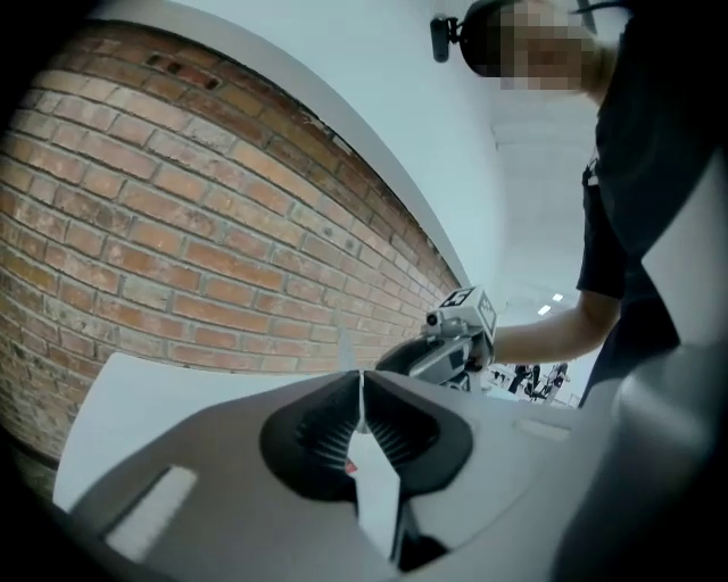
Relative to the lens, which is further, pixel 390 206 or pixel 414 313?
pixel 414 313

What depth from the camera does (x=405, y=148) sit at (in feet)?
1.223

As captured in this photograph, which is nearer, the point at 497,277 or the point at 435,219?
the point at 435,219

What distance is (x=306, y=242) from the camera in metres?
0.425

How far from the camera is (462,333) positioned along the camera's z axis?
20.1 centimetres

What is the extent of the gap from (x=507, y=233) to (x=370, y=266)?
2.918 m

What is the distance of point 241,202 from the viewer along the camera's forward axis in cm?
29.8

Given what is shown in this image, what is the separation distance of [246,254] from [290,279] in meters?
0.125

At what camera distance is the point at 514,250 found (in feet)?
7.077

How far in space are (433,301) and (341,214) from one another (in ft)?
2.738

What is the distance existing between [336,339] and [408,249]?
0.483m

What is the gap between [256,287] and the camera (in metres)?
0.368

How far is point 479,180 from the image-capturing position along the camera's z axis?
81.9 centimetres

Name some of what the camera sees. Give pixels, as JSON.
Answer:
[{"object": "packet", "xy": [373, 484]}]

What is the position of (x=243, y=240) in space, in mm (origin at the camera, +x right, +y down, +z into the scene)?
(-259, -110, 324)

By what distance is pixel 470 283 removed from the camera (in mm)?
1101

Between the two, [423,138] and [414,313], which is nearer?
[423,138]

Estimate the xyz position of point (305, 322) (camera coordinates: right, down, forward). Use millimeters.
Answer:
(-167, 93, 483)
